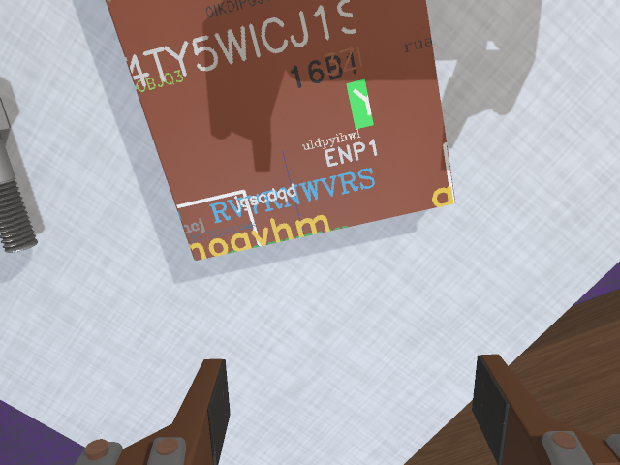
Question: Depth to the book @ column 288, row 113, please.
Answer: about 22.0 cm

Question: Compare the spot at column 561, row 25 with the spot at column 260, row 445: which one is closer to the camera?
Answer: the spot at column 561, row 25

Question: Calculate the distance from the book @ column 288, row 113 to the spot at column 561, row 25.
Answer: about 13.2 cm

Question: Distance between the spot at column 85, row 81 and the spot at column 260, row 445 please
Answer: about 23.1 cm

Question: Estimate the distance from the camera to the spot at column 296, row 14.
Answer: about 20.7 cm

